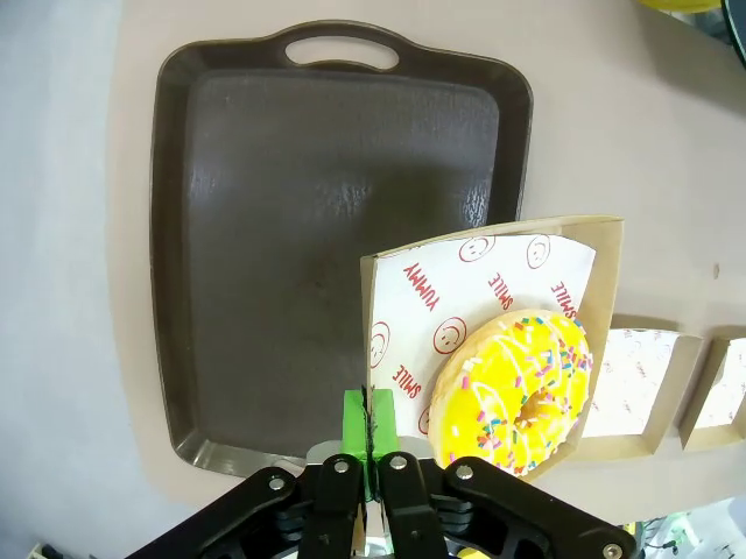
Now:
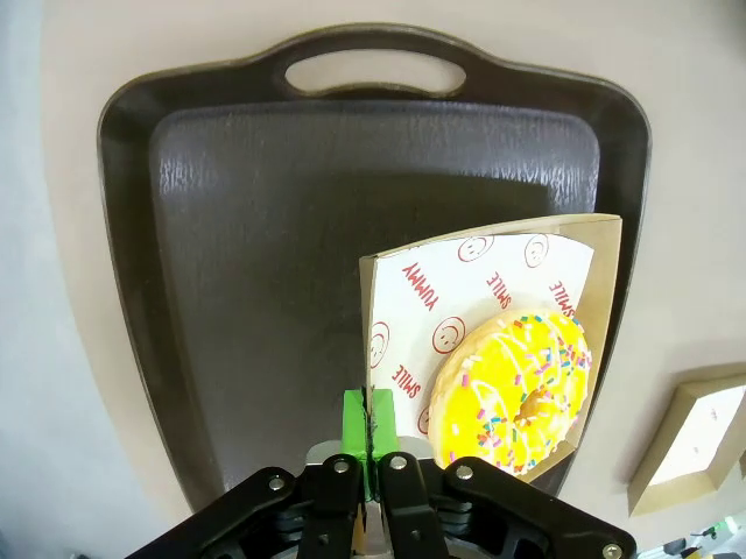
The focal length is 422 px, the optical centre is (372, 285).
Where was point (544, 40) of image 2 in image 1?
[462, 38]
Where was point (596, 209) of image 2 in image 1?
[498, 155]
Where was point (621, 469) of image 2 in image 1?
hidden
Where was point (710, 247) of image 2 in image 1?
[610, 200]
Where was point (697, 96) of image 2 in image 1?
[590, 79]
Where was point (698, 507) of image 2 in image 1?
[641, 483]
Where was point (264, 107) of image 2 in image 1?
[270, 72]
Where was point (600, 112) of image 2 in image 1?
[498, 84]
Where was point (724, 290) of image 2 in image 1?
[630, 241]
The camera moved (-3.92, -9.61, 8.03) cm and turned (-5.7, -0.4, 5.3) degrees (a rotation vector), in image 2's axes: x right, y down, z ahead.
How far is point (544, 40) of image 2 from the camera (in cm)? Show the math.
Match in image 1: (462, 38)
Lens distortion: too large to triangulate
Depth by eye ~ 18.5 cm
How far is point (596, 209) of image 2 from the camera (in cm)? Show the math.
Match in image 1: (498, 155)
Lens distortion: too large to triangulate
Depth by eye ~ 21.6 cm
